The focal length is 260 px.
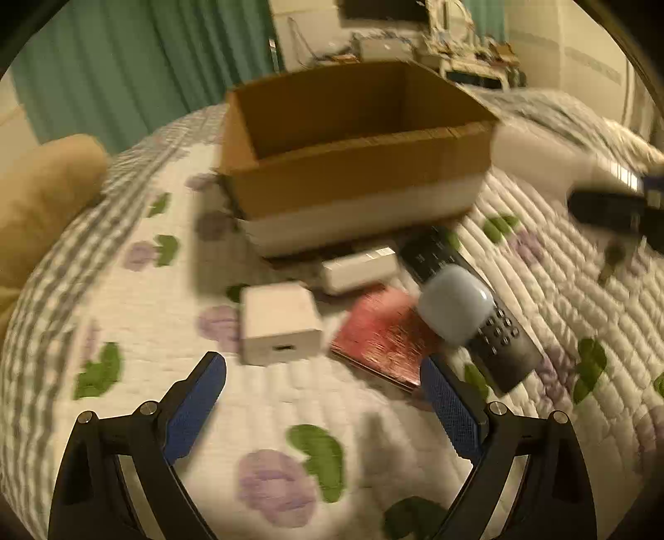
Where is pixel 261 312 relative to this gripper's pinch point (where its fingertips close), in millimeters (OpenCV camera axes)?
(-39, -17, 32)

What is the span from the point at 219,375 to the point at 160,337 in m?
0.073

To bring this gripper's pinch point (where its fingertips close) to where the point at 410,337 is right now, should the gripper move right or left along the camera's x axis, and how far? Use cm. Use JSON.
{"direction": "right", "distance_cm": 6.1}

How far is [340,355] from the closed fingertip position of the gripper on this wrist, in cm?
3.7

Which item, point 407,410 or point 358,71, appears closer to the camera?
point 407,410

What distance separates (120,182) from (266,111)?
0.217 meters

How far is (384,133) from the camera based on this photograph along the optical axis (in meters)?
0.315

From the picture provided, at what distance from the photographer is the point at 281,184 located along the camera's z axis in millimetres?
144

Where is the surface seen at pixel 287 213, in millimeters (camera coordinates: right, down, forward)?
(-23, -47, 164)

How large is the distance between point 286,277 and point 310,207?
0.074 m

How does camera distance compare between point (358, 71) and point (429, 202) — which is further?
point (358, 71)

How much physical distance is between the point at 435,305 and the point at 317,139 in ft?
0.876

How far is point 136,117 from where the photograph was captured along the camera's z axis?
96.1 cm

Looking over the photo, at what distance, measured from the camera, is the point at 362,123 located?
29.6 centimetres

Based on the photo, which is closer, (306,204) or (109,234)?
(306,204)

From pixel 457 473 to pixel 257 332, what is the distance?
0.154m

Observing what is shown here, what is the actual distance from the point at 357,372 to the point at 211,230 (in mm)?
192

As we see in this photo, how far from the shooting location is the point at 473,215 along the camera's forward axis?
0.224m

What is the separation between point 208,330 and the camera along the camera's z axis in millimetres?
168

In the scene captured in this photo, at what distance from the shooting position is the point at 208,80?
1496 mm

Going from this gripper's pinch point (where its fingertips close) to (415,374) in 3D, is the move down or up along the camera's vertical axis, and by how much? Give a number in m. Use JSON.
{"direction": "down", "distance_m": 0.022}

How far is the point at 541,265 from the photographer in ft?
0.551

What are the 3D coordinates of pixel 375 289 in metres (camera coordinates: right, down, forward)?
(0.041, 0.004, 0.193)

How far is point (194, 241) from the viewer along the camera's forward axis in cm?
22.6

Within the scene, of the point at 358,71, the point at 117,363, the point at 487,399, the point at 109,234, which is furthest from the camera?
the point at 358,71

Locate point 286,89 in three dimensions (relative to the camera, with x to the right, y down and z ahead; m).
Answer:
(-0.041, -0.226, 0.231)

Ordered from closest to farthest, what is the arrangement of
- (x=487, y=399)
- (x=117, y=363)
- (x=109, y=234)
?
(x=117, y=363), (x=487, y=399), (x=109, y=234)
